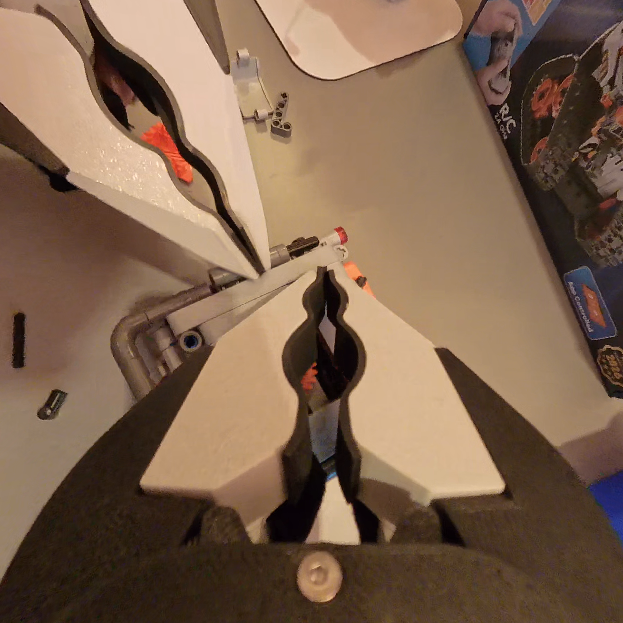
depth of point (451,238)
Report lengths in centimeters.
29 cm
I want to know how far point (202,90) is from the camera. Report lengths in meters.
0.12 m
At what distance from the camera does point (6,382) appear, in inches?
9 in
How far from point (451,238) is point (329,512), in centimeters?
21 cm
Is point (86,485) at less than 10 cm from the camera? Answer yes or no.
yes
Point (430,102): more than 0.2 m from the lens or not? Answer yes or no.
yes
